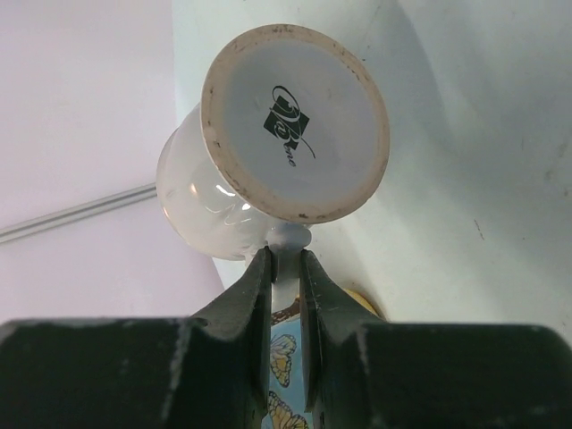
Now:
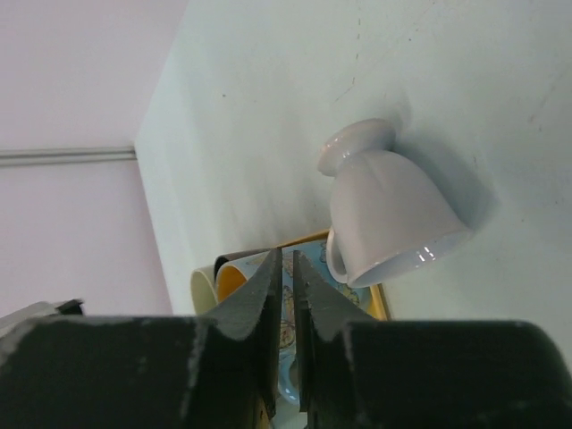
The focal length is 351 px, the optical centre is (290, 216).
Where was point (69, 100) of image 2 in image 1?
[102, 154]
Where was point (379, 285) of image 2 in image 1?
hidden
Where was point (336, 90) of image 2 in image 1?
hidden
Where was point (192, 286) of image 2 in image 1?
hidden
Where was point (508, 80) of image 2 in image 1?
[504, 113]
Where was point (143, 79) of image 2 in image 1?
[161, 117]
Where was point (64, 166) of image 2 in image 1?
[121, 208]
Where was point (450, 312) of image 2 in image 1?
hidden
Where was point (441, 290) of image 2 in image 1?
hidden
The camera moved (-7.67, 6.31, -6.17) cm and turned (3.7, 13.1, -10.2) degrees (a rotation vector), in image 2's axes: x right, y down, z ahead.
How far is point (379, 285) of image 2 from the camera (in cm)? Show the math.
Same point in image 1: hidden, so can't triangulate
Depth ≈ 30.8 cm
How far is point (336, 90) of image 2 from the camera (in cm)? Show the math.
Same point in image 1: hidden, so can't triangulate
Depth ≈ 31.5 cm
